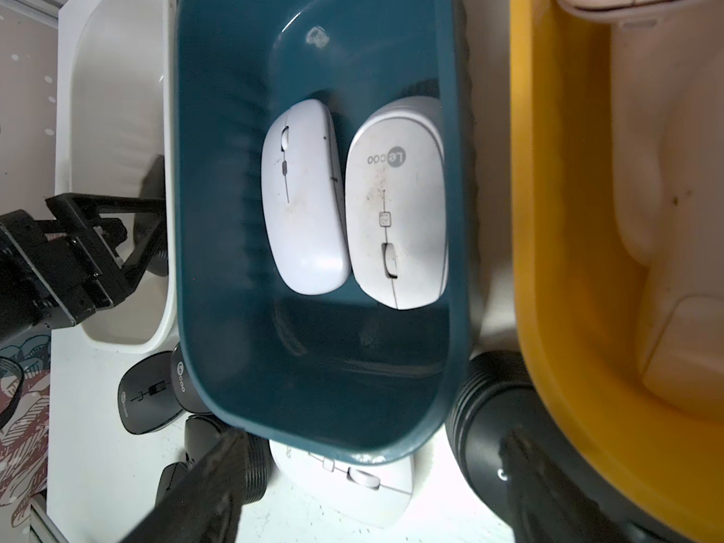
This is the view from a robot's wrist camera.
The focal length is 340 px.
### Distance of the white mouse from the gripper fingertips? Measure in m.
Around 0.102 metres

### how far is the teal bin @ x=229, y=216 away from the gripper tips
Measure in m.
Around 0.165 metres

